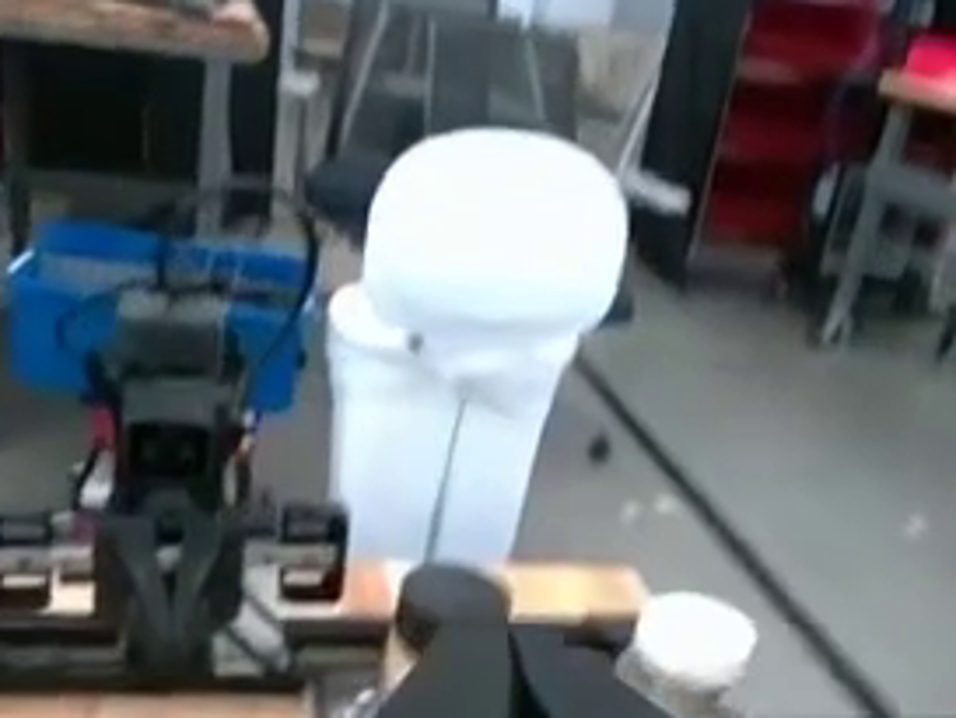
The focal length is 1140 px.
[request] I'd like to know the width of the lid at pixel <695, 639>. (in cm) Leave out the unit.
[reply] 4.2
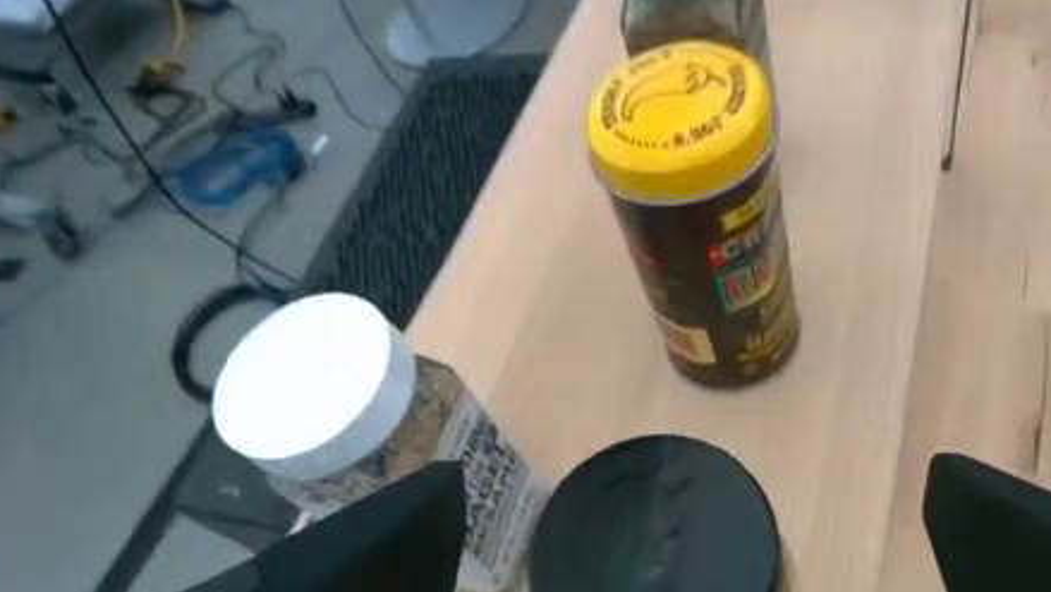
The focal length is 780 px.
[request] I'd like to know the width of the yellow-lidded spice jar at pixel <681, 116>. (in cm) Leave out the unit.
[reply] 4.5
